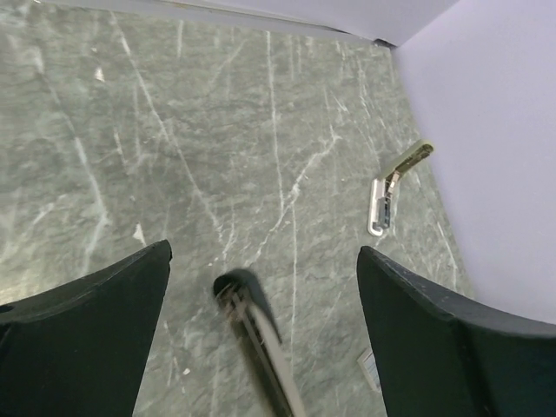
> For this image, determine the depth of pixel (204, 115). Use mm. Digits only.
461
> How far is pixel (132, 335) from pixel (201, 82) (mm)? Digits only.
426
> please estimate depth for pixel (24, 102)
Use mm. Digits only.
352
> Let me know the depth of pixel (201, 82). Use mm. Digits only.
471
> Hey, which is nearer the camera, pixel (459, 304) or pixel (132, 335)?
pixel (459, 304)
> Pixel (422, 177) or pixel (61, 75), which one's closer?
pixel (61, 75)
